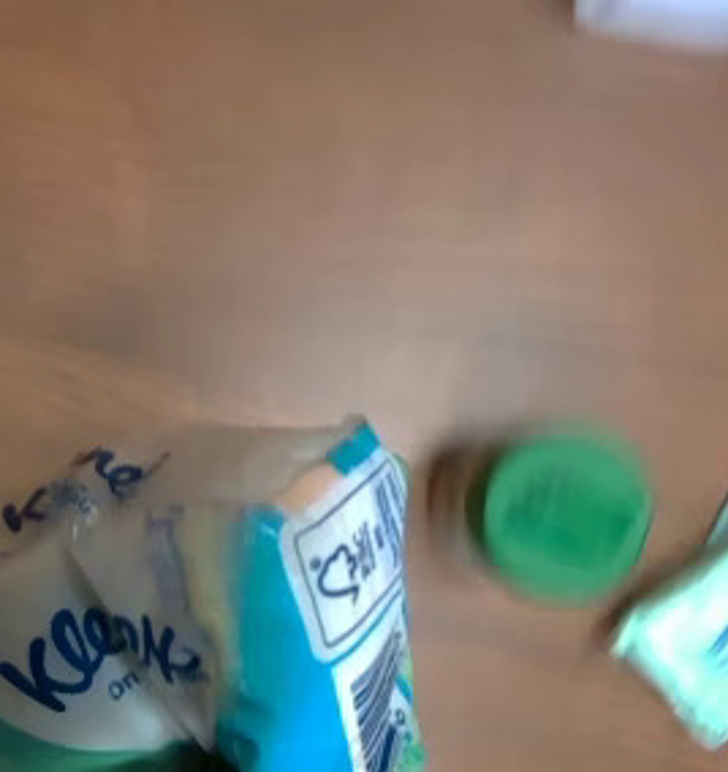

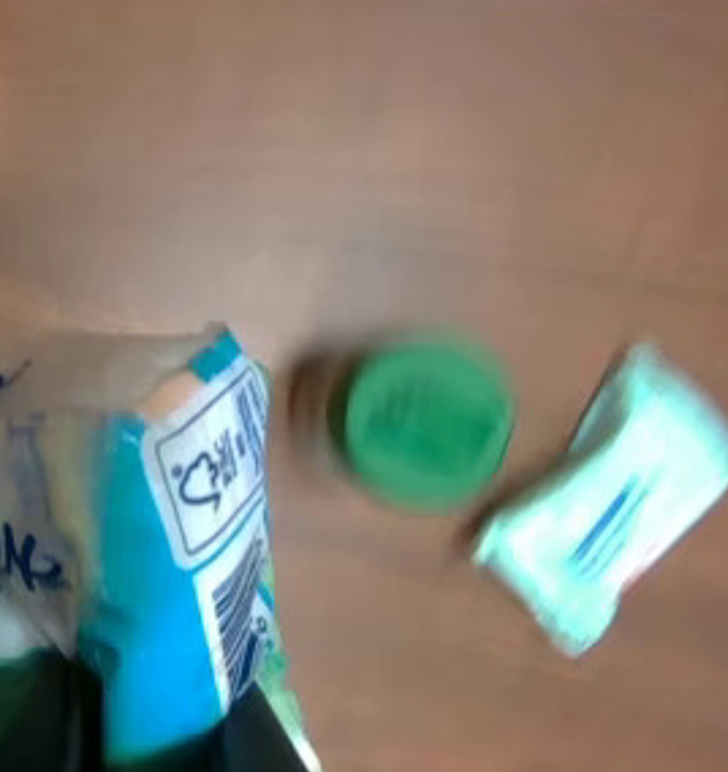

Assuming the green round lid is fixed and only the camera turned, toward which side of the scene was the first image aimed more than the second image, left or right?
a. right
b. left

b

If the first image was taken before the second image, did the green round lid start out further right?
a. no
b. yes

b

